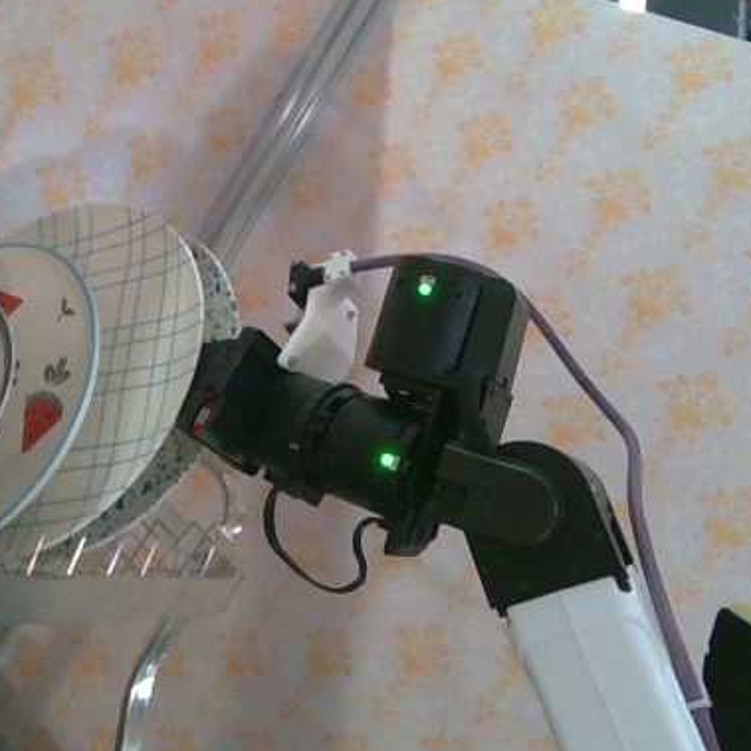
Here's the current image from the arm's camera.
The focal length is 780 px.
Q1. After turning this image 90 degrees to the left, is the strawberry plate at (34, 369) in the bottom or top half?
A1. bottom

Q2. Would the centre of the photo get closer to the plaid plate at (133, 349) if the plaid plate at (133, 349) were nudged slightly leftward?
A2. no

